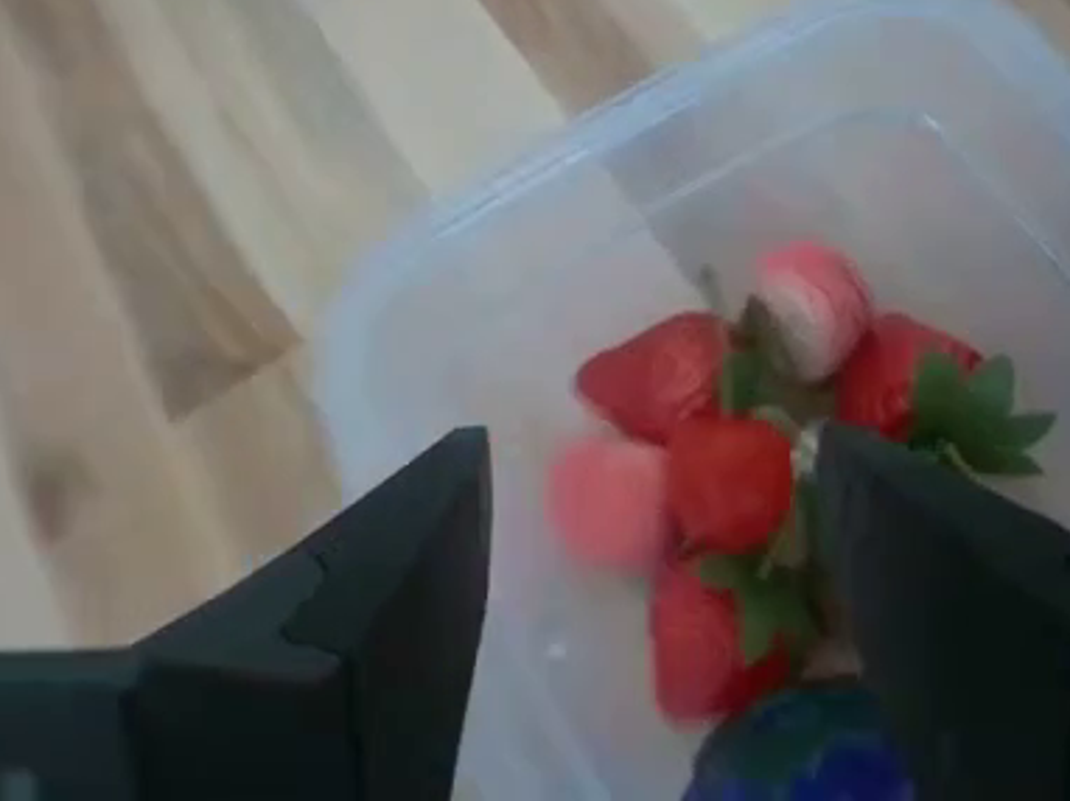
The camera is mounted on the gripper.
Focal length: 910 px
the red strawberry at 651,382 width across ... 29 millimetres
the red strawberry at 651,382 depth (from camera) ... 184 millimetres
